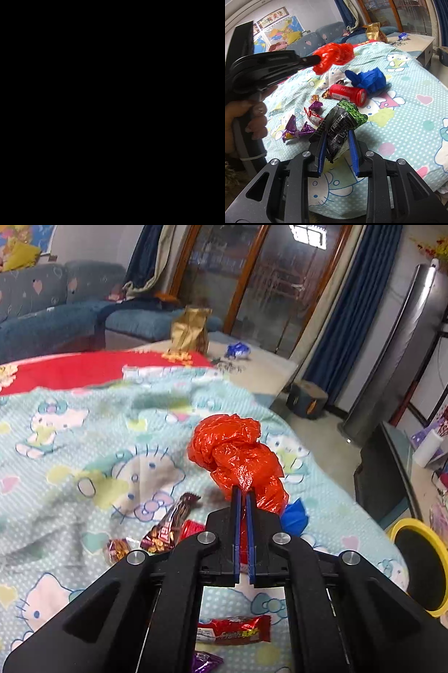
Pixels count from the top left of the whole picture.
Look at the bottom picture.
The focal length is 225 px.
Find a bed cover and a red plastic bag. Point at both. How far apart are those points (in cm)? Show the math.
Bed cover: at (62, 454), depth ~ 20.3 cm
Red plastic bag: at (234, 449), depth ~ 14.6 cm
Difference in the image plane ~ 21.1 cm
Depth difference = 20.3 - 14.6 = 5.7 cm
Distance = sqrt(difference in the image plane**2 + depth difference**2) = sqrt(21.1**2 + 5.7**2) = 21.9 cm
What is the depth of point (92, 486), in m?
0.182
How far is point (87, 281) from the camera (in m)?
1.575
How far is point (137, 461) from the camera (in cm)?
21.8
